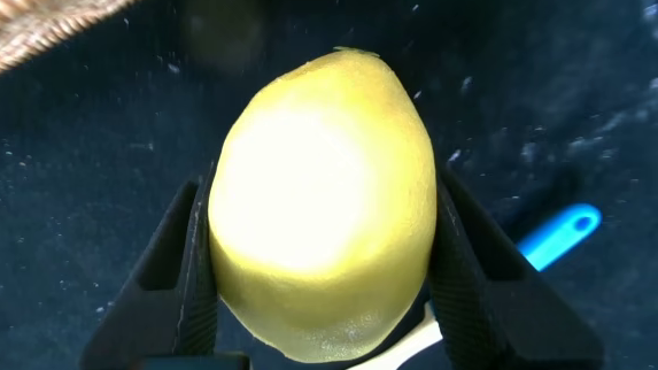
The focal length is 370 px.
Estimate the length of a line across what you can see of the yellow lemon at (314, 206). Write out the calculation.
Real size ≈ 5.9 cm
Endpoints: (208, 214), (435, 199)
Apparent size = √((435 − 208)² + (214 − 199)²) = 227 px
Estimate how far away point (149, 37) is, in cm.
12.1
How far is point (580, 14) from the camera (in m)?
0.120
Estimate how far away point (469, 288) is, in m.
0.082
